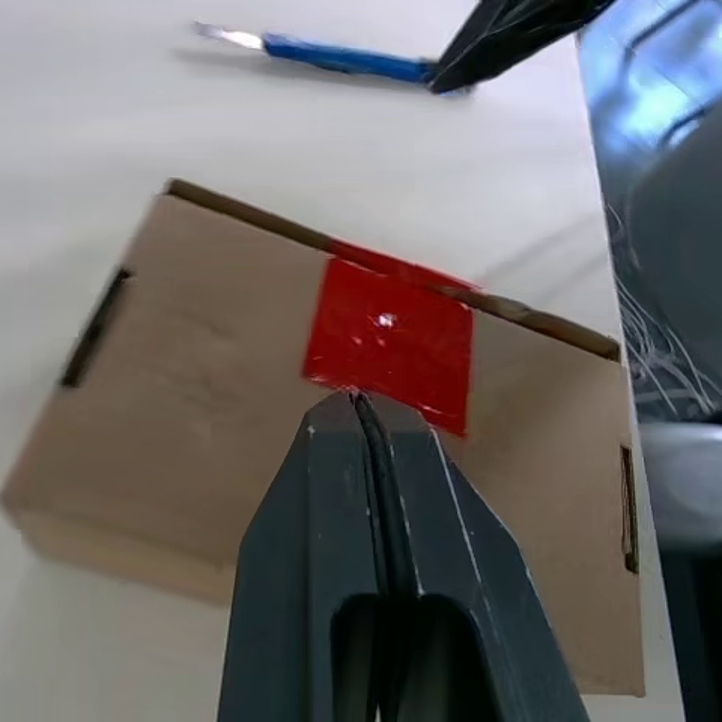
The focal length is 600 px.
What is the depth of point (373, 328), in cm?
14.9
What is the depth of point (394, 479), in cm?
6.7
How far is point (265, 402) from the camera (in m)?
0.131
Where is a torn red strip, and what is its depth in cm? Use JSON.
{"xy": [390, 337], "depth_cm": 14.9}
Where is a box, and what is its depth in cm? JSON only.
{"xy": [157, 447], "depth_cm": 12.0}
